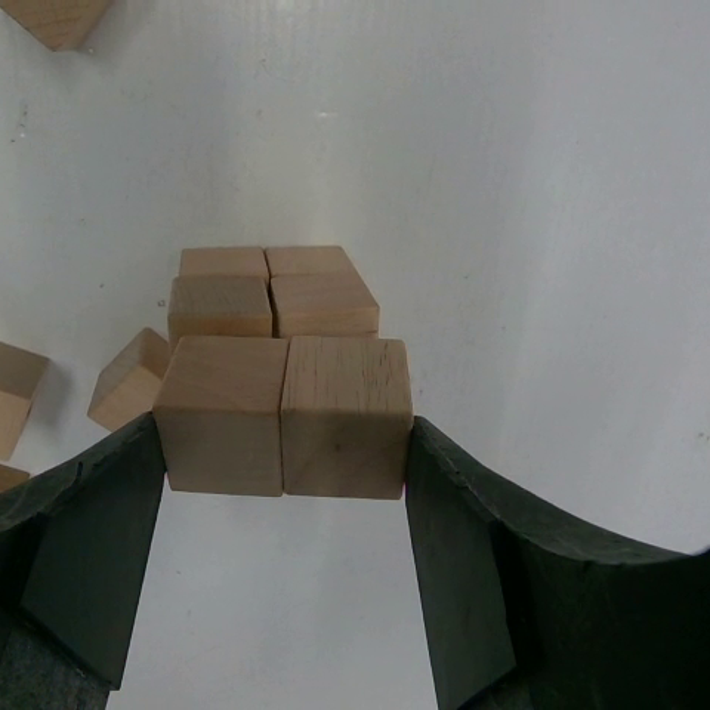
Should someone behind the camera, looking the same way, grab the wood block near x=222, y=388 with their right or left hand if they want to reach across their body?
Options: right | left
right
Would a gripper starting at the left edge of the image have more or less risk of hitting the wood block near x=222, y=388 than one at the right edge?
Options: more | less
more
